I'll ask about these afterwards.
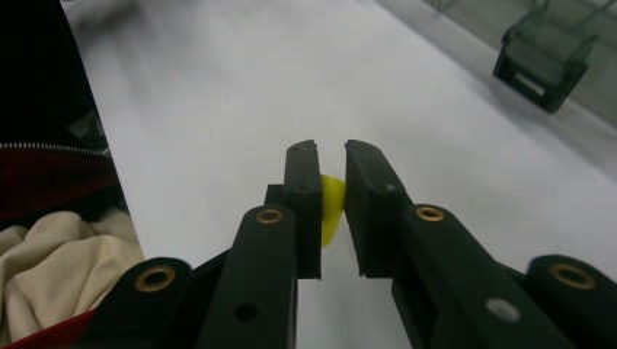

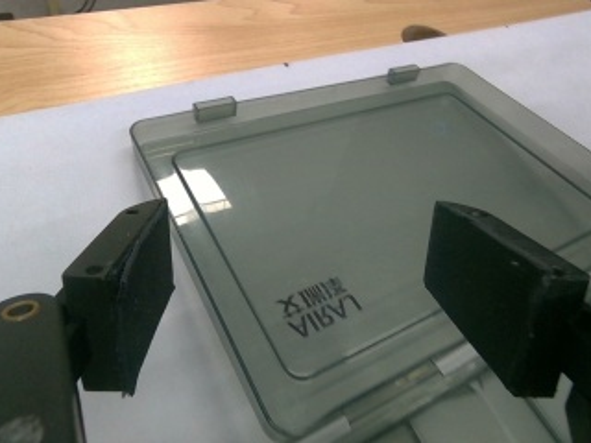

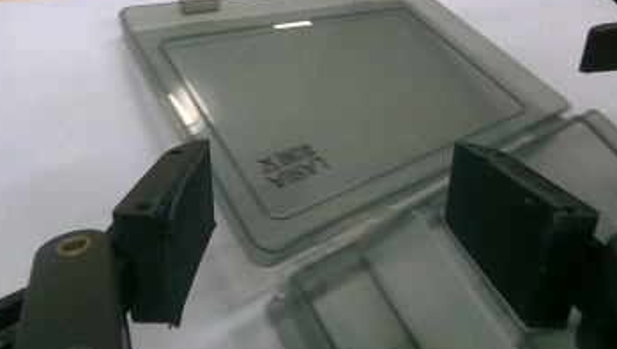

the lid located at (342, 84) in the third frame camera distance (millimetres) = 212
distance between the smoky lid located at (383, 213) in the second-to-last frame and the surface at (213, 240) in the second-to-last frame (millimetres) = 80
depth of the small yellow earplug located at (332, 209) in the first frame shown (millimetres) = 95
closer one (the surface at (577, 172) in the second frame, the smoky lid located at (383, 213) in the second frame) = smoky lid located at (383, 213) in the second frame
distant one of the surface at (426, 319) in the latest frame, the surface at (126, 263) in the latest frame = surface at (426, 319) in the latest frame
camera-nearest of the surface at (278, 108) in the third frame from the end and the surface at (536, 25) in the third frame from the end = surface at (536, 25) in the third frame from the end
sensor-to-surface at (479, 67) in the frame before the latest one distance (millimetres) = 280
